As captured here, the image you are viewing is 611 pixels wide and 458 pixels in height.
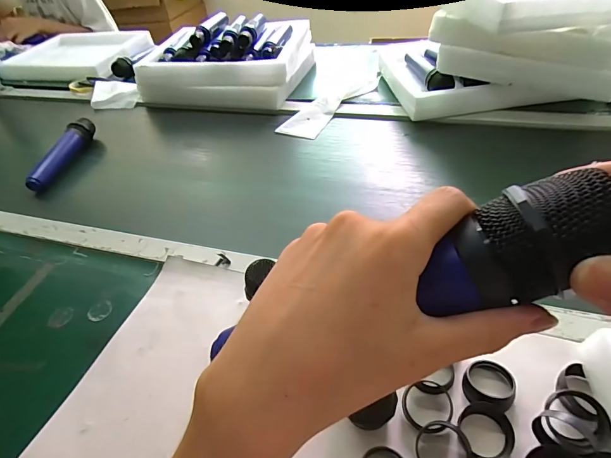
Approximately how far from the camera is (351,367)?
0.134 metres

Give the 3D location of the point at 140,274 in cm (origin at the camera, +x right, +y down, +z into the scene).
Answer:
(-21.8, 6.1, 50.1)

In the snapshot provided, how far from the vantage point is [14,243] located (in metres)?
0.568

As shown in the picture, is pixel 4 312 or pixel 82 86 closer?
pixel 4 312

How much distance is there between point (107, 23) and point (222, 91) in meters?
1.001

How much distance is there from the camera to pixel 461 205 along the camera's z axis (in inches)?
6.46

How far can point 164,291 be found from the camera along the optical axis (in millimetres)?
480

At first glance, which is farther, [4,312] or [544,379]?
[4,312]

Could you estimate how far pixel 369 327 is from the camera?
0.136 metres

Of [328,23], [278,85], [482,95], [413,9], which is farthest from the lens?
[328,23]

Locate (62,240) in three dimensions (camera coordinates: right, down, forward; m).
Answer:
(-0.366, 0.017, 0.569)

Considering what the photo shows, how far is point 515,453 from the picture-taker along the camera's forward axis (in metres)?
0.311

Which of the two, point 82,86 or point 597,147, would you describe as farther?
point 82,86

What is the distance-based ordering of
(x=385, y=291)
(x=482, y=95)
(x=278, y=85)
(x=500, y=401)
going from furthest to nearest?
(x=278, y=85), (x=482, y=95), (x=500, y=401), (x=385, y=291)

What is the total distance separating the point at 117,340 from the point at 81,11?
58.88 inches

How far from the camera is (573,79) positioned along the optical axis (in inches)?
24.30

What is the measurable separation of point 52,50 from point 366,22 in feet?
5.837

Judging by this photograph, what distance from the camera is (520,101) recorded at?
67.6cm

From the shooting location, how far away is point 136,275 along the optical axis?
500mm

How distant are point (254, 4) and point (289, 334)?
2.899m

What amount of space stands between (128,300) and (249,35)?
0.632 m

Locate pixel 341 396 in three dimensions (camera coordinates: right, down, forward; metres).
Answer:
(0.013, 0.061, 0.137)

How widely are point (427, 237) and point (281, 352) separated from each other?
0.073 meters
